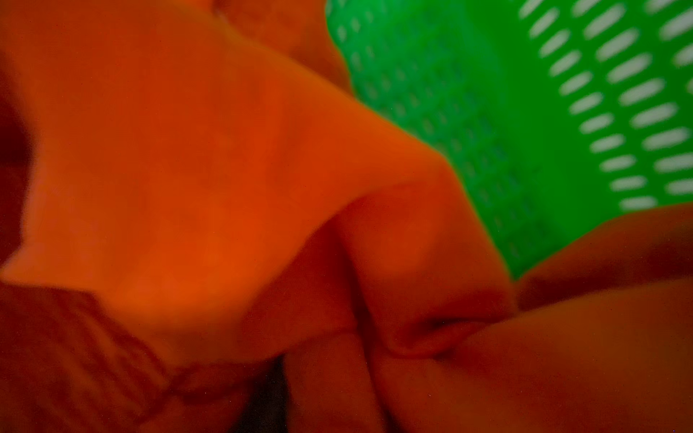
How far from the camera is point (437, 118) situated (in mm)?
102

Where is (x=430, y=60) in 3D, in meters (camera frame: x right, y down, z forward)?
(0.036, -0.060, 0.102)

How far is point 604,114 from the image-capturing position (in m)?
0.088

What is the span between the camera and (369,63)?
0.103m

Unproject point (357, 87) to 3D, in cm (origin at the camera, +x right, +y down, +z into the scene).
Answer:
(0.5, -5.0, 10.4)

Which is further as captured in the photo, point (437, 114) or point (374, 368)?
point (437, 114)

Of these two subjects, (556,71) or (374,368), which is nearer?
(374,368)

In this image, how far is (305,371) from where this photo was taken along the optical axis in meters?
0.064

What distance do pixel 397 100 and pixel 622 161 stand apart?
85mm

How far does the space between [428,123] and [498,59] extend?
3.6cm

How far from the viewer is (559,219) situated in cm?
10.0

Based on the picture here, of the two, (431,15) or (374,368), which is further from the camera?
(431,15)

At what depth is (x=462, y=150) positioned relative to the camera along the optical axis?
0.335ft

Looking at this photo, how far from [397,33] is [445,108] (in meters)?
0.036

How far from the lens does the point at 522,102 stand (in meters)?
0.099

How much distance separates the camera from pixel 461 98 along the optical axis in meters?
0.101

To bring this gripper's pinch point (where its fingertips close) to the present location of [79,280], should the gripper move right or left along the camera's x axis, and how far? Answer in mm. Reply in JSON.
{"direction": "left", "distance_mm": 58}

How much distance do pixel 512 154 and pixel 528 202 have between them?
0.065ft

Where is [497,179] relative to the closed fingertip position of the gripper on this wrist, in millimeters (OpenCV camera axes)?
(64, -64, 7)

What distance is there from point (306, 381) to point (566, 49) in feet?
0.439

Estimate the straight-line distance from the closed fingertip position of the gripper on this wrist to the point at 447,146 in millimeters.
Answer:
89

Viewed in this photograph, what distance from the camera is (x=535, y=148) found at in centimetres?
10.0

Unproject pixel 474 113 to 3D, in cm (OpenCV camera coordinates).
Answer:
(5.4, -3.9, 10.1)

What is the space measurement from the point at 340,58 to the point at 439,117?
0.047 m
